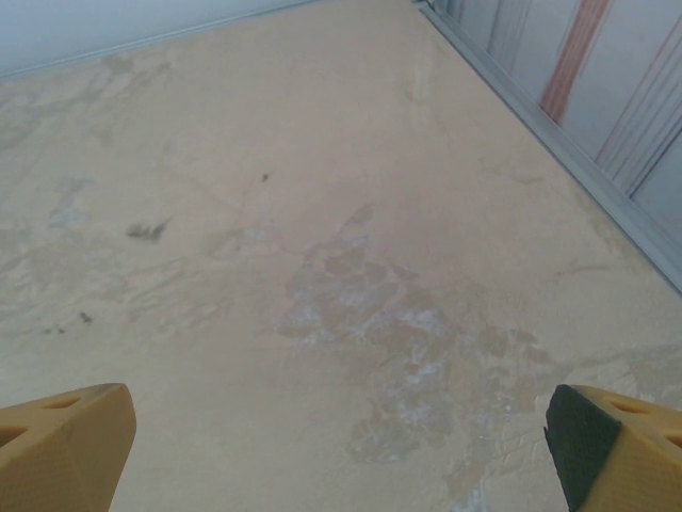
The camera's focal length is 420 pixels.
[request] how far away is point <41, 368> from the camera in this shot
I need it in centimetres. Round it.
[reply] 26 cm
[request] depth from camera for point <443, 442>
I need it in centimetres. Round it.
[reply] 22 cm
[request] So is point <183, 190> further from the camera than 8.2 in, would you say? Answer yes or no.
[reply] Yes
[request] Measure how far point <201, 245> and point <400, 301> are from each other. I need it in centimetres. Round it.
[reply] 15 cm
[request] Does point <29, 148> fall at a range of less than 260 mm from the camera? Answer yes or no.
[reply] No
